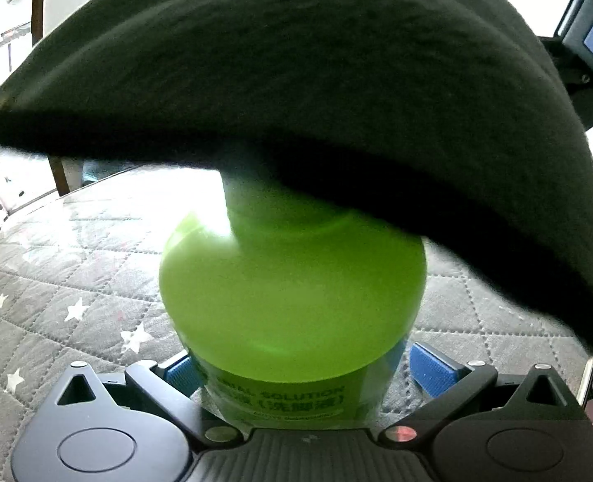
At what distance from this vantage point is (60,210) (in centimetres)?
36.7

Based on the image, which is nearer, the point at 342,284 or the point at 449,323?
the point at 342,284

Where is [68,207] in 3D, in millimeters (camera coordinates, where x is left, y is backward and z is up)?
(338, -366, 59)

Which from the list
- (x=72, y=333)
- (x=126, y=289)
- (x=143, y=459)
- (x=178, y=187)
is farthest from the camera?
(x=178, y=187)

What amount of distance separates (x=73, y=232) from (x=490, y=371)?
1.304ft

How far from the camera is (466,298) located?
188 mm

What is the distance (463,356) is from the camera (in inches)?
5.81

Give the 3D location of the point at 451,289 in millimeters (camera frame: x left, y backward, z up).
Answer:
(-109, -197, -32)

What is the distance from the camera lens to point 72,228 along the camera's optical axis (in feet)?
1.011

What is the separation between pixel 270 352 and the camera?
62 mm

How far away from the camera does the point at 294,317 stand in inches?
2.45

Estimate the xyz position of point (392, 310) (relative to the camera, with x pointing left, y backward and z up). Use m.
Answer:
(-0.022, -0.065, -0.015)

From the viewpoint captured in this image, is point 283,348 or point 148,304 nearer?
point 283,348

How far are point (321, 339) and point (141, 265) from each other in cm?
21.8

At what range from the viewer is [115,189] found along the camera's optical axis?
39.9cm

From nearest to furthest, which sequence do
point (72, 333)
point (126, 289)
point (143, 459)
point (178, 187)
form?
point (143, 459)
point (72, 333)
point (126, 289)
point (178, 187)

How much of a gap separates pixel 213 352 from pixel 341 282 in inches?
1.34

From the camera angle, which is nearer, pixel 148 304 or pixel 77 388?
pixel 77 388

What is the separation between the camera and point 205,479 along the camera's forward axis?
1.67 inches

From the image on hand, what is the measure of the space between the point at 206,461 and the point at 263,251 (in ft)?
0.151

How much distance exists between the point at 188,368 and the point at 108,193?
1.289 ft

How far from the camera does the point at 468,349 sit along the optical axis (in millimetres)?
152
